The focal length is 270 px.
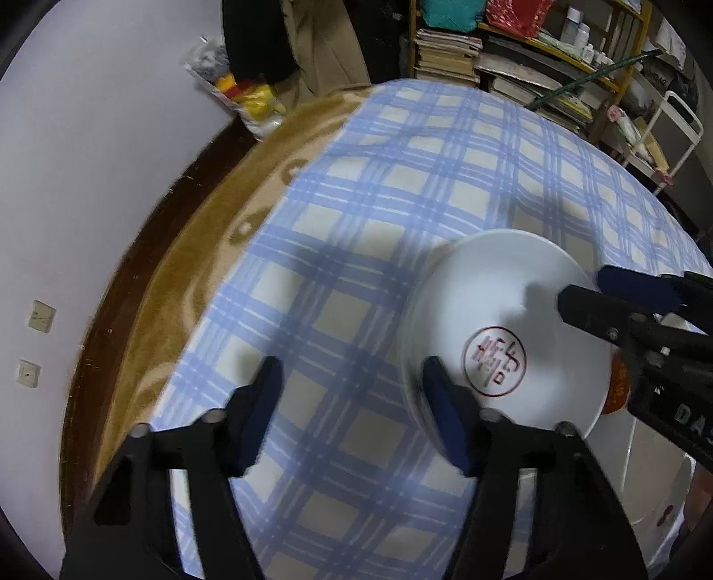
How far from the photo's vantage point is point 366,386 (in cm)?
14.7

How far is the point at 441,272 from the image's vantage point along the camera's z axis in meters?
0.12

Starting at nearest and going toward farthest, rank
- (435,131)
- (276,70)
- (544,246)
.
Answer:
(544,246) < (435,131) < (276,70)

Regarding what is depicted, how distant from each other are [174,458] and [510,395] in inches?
6.41

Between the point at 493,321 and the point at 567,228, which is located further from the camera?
the point at 567,228

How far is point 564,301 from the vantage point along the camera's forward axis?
10.2 cm

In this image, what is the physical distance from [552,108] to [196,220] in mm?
1040

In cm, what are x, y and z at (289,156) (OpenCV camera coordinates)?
(-6.4, -13.6, 25.4)

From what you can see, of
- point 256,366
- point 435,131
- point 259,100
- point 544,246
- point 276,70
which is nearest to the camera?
point 544,246

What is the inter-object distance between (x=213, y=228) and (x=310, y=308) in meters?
0.20

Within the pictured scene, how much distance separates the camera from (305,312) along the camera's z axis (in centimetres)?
17.1

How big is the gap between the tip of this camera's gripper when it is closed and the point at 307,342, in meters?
0.04

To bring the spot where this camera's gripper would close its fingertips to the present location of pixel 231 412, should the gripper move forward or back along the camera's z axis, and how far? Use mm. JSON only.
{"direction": "back", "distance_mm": 54}

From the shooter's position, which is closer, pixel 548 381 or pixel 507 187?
pixel 548 381

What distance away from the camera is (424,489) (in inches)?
4.73

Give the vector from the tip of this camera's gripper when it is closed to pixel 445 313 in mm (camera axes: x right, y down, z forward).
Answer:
(46, -23, 0)

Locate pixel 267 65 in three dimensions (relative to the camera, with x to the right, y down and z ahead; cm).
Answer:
(-23.8, -62.3, 54.7)

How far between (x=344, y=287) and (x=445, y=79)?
2.837 feet

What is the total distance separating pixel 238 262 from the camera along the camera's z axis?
19.3cm

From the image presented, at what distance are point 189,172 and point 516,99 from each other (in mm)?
1112

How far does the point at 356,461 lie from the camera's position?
13.1cm

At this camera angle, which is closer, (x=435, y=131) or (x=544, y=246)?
(x=544, y=246)

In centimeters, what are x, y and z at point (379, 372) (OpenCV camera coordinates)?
(1.5, 4.6, 14.8)

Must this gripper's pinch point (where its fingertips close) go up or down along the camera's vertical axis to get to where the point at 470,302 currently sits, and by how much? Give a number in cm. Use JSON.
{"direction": "up", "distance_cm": 2.8}

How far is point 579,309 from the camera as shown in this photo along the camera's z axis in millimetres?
93

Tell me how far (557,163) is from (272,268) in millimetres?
286

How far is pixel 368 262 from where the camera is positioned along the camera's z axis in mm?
176
